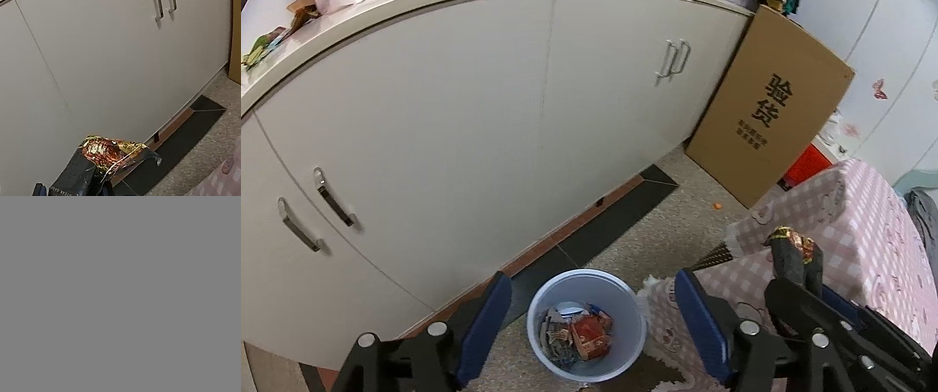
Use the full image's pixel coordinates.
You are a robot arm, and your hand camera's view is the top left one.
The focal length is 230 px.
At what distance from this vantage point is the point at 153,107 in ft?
2.701

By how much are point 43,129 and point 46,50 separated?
0.199 meters

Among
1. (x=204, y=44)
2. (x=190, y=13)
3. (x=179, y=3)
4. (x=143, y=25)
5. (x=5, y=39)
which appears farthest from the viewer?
(x=204, y=44)

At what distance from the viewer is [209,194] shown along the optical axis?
230 mm

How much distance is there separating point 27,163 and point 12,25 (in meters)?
0.349

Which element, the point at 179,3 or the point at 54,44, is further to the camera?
the point at 179,3

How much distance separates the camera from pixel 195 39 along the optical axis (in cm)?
83.1

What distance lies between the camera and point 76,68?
20.67 inches

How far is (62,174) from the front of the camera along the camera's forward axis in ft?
0.375

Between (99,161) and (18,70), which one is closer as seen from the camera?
(99,161)

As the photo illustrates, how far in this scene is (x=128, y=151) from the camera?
0.122 meters

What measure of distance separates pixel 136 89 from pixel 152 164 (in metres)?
0.359

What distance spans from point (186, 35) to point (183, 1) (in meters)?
0.126

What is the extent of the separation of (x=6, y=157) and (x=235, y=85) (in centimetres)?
112.2

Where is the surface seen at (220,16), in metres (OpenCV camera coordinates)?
(0.447, -0.363, 0.904)

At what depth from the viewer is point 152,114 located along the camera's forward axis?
2.779ft

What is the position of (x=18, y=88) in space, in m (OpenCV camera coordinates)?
(-0.207, -0.024, 0.441)

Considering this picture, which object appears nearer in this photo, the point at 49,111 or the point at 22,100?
the point at 22,100

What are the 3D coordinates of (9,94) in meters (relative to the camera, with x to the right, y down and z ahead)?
(-0.224, -0.012, 0.431)

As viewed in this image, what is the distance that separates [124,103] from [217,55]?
0.601 meters

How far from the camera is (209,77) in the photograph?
1.059m

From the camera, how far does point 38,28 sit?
421mm

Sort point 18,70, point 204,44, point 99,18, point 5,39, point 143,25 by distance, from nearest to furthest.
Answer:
1. point 5,39
2. point 18,70
3. point 99,18
4. point 143,25
5. point 204,44
